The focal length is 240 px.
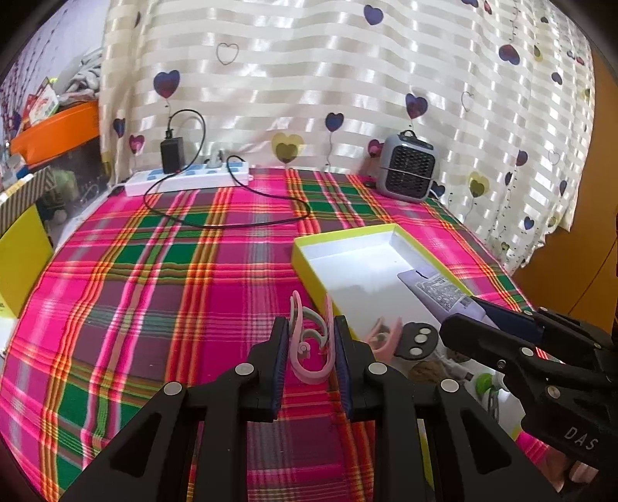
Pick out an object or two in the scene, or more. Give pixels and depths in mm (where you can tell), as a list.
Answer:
- heart-print curtain (309, 77): 362 mm
- pink hair clip (309, 340)
- white power strip (189, 180): 375 mm
- box (309, 267): 216 mm
- plaid tablecloth (155, 278): 220 mm
- small grey heater (408, 170): 411 mm

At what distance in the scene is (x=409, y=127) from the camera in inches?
18.07

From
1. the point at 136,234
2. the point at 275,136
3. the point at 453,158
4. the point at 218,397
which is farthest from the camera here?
the point at 453,158

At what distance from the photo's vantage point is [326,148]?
1.574ft

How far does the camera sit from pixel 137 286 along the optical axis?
20.6cm

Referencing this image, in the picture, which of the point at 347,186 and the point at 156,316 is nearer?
the point at 156,316

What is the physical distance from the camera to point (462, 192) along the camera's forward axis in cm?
55.2

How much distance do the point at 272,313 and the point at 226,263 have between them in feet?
0.28

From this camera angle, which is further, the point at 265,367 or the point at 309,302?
the point at 309,302

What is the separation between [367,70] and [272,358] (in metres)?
0.52

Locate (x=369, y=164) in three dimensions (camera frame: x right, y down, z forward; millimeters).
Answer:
(143, -232, 517)

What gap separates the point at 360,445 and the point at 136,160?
0.64 meters

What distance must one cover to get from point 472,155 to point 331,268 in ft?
1.79

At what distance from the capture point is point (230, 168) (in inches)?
16.09

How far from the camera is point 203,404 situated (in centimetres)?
6.1

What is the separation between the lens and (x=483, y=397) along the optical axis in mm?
138

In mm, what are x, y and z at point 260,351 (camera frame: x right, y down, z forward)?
(-19, 36, 91)

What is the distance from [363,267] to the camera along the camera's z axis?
27.4 cm
